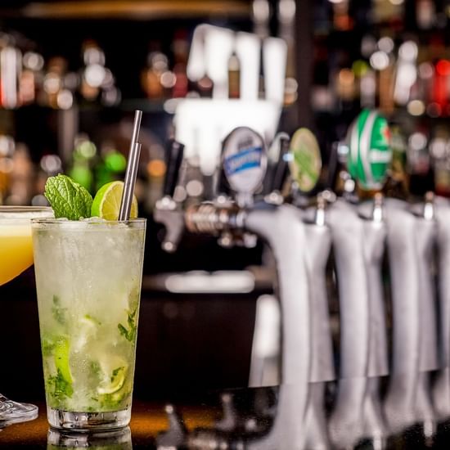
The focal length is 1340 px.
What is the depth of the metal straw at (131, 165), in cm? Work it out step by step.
Endpoints: (140, 110), (123, 221)
Actual size ≈ 7.9 cm
Size in pixels = √((140 − 123)² + (221 − 110)²) = 112 px
Distance from the camera = focal length × actual size ÷ size in pixels = 1340 × 7.9 ÷ 112 = 94.5 cm
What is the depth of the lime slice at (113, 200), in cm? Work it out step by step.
Endpoints: (91, 206), (137, 206)
Actual size ≈ 3.4 cm
Size in pixels = 137 − 91 = 46 px
Distance from the camera = focal length × actual size ÷ size in pixels = 1340 × 3.4 ÷ 46 = 99.0 cm
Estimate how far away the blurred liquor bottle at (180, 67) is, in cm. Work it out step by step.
Endpoints: (180, 30), (180, 97)
Actual size ≈ 21.2 cm
Size in pixels = 97 − 30 = 67 px
Distance from the camera = focal length × actual size ÷ size in pixels = 1340 × 21.2 ÷ 67 = 424.0 cm
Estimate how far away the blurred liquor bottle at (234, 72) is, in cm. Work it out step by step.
Endpoints: (234, 51), (233, 98)
Actual size ≈ 14.4 cm
Size in pixels = √((234 − 233)² + (98 − 51)²) = 47 px
Distance from the camera = focal length × actual size ÷ size in pixels = 1340 × 14.4 ÷ 47 = 410.6 cm
